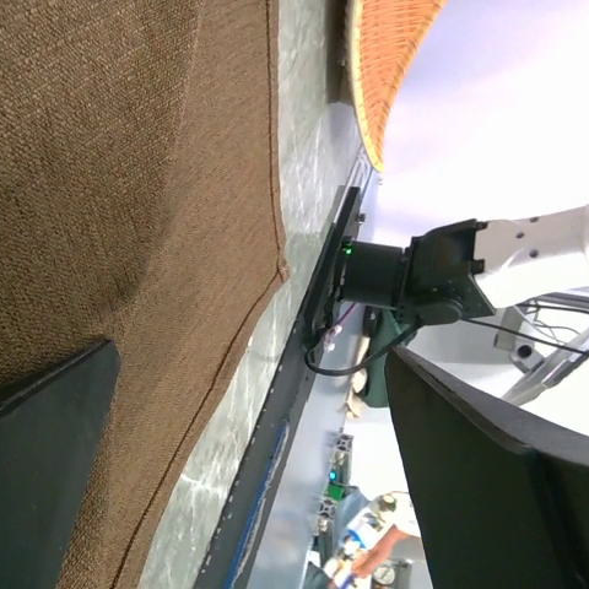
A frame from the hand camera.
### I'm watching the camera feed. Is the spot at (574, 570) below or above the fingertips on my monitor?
below

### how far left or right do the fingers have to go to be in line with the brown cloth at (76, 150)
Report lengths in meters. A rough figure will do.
0.04 m to the left

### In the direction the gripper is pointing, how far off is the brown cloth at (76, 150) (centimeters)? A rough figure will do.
3 cm

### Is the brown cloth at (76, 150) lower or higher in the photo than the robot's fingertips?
higher

